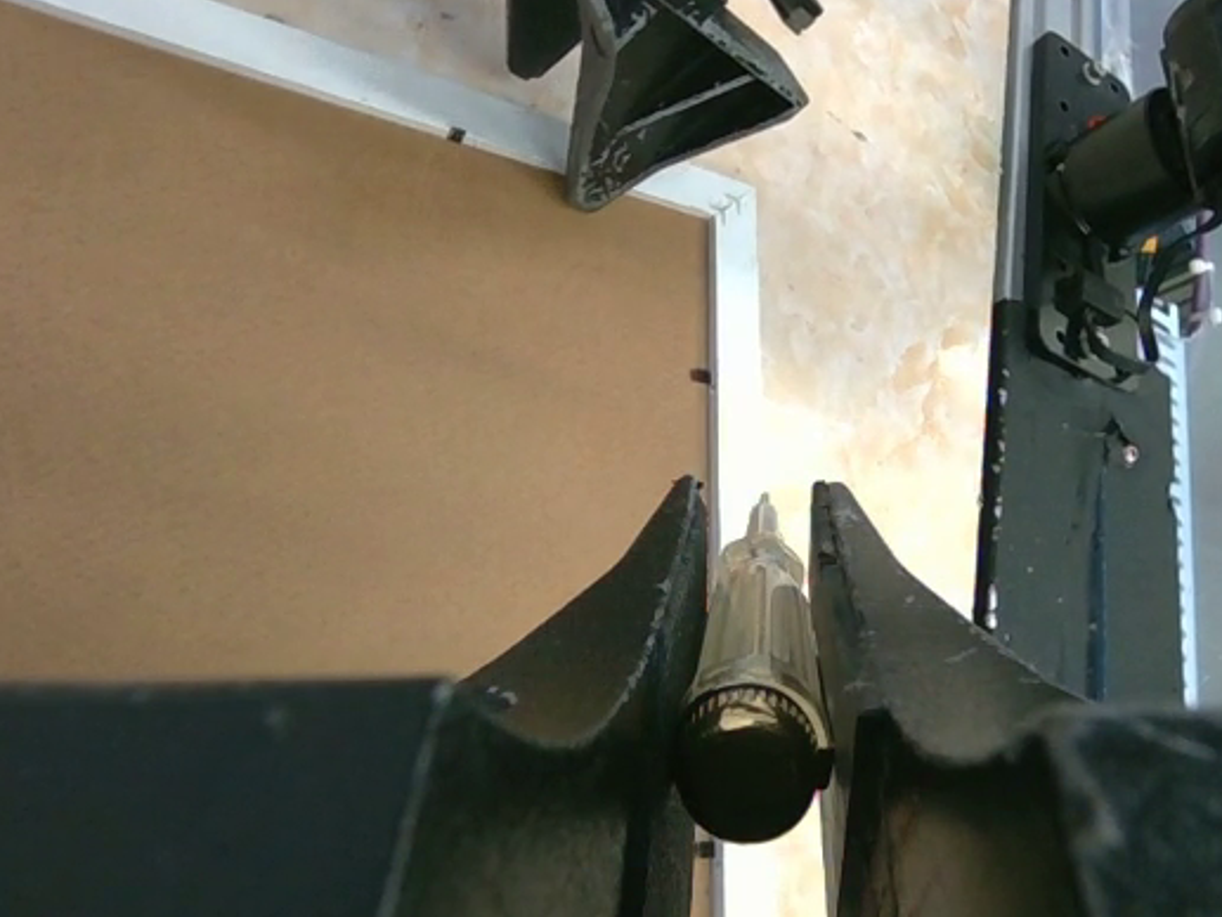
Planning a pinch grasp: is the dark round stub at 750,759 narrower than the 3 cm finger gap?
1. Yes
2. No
1
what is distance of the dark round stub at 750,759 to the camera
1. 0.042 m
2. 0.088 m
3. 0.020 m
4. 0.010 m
2
